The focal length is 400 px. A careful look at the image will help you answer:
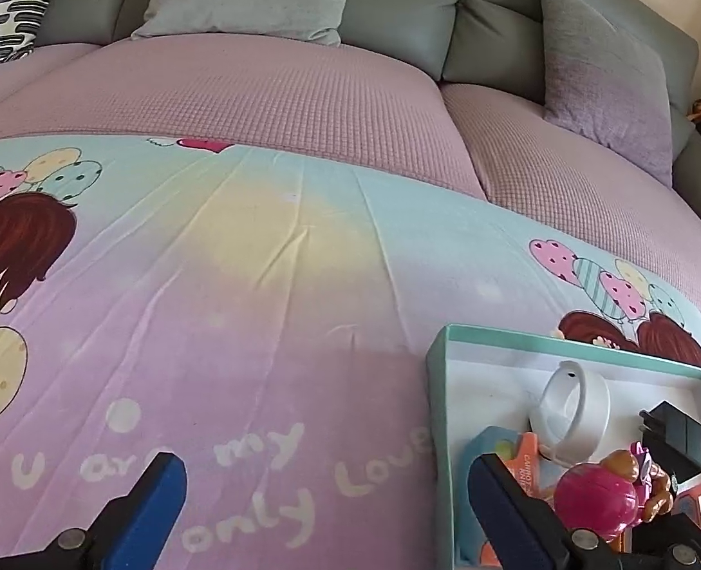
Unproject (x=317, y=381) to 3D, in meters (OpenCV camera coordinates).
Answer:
(-0.017, 0.049, 0.198)

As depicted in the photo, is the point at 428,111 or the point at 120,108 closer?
the point at 120,108

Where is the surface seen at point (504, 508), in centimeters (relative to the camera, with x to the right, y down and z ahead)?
(3.9, 5.3, 8.1)

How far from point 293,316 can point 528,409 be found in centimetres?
14.8

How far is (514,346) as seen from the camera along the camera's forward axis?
21.2cm

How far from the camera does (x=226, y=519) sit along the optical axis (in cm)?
14.3

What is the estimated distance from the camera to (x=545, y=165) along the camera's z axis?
1.605 ft

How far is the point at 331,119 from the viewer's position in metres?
0.422

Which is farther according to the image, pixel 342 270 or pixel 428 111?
pixel 428 111

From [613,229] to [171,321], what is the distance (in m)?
0.520

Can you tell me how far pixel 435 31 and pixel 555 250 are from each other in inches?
26.96

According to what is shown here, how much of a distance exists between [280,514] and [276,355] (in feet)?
0.273

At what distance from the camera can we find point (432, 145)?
448 millimetres

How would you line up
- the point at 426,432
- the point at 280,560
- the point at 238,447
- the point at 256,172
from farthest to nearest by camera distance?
the point at 256,172 → the point at 426,432 → the point at 238,447 → the point at 280,560

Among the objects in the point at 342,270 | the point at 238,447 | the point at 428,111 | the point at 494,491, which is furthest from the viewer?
the point at 428,111

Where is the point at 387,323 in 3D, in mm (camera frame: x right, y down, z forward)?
(22, 22, 231)

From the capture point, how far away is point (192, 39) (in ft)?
1.855

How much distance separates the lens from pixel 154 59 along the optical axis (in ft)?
1.602

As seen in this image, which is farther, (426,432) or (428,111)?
(428,111)

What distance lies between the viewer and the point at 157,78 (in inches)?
17.18

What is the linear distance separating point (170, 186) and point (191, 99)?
0.648 feet

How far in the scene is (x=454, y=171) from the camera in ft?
1.427

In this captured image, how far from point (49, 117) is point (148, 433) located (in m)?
0.451
